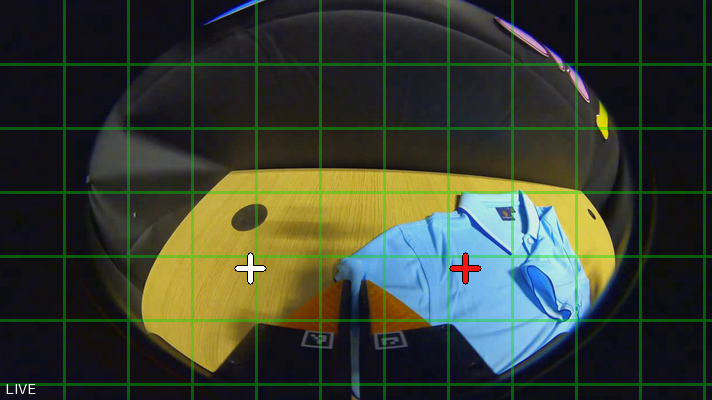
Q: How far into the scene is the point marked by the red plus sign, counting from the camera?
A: roughly 0.150 metres
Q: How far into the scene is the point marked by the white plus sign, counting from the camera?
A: roughly 0.147 metres
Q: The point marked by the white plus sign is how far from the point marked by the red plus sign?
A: roughly 0.215 metres
